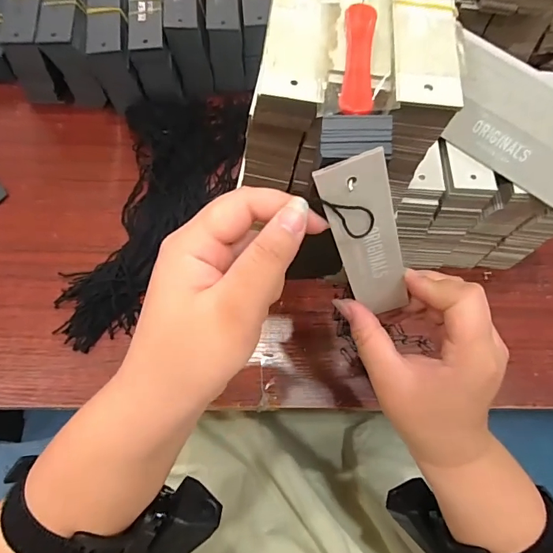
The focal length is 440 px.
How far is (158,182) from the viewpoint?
0.418m

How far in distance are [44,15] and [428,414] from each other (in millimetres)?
479

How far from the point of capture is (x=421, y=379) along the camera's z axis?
24.5 centimetres

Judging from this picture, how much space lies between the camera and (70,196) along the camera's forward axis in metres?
0.432

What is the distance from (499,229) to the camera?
363mm

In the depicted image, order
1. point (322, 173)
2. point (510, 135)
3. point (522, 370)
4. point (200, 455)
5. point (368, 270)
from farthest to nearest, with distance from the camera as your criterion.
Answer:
point (200, 455) > point (522, 370) > point (510, 135) > point (368, 270) > point (322, 173)

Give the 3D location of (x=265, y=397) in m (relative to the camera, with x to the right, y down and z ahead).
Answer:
(-0.009, 0.100, 0.354)

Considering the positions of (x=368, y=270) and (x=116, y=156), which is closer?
(x=368, y=270)

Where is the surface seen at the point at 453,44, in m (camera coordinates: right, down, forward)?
(0.088, -0.115, 0.225)

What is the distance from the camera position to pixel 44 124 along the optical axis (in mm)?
464

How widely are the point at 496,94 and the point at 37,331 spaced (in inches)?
15.82

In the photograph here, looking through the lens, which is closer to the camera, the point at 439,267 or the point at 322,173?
the point at 322,173

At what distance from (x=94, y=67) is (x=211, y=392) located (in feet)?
1.191

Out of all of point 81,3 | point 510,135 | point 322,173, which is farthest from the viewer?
point 81,3

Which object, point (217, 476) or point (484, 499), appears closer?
point (484, 499)

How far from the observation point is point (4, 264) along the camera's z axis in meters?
0.391

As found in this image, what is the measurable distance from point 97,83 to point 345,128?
13.55 inches

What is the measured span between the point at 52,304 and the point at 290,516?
300mm

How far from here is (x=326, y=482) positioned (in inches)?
19.71

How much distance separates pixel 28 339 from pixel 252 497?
26.9 centimetres

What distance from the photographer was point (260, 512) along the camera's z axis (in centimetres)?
42.9

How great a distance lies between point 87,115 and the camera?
18.49 inches

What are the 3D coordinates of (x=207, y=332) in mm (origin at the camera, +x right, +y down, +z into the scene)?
(-30, 25, 187)
